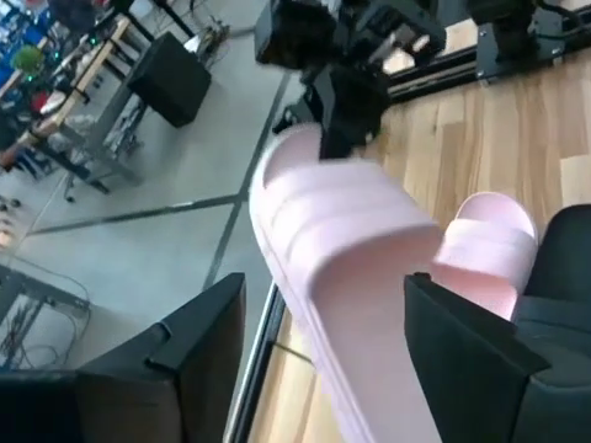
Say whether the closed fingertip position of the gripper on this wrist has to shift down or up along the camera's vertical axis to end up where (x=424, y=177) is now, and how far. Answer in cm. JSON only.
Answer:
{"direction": "up", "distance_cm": 9.3}

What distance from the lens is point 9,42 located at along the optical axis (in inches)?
138.30

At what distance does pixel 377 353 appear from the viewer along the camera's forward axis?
0.218 metres

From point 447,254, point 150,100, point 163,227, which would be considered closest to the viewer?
point 447,254

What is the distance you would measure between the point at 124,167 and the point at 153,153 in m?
0.325

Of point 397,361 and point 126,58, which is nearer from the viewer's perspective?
point 397,361

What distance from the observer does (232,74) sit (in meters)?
3.816

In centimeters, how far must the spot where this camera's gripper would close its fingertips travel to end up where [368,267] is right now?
9.7

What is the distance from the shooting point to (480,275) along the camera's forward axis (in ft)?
1.370

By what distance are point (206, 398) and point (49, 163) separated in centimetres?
461.6

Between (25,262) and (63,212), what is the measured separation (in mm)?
678

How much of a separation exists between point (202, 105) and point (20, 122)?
1.610m

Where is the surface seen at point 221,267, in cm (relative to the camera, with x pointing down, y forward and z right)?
(27.4, 236.2, -44.1)

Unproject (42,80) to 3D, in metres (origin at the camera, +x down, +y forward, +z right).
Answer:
(-1.189, 3.334, -2.134)

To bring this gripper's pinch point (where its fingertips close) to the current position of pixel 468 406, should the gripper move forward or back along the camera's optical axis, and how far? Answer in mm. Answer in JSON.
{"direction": "back", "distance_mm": 36}

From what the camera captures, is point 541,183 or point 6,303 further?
point 6,303

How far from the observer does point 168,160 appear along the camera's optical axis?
3.650 meters

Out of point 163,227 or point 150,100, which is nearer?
point 163,227

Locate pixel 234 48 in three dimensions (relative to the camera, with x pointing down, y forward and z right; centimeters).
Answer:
(-180.0, 415.1, -63.5)

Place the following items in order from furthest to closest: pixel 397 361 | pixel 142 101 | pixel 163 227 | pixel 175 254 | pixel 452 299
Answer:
1. pixel 142 101
2. pixel 163 227
3. pixel 175 254
4. pixel 397 361
5. pixel 452 299

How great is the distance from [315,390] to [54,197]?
5.171 meters

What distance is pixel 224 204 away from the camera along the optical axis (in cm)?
270.0

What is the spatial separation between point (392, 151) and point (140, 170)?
3.603 m

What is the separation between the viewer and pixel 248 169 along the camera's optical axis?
2.760m

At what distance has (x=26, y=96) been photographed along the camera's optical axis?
3.326m

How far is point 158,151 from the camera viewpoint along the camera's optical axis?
12.770 feet

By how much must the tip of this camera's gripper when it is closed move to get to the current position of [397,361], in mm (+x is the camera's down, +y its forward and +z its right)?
(58, 112, 47)
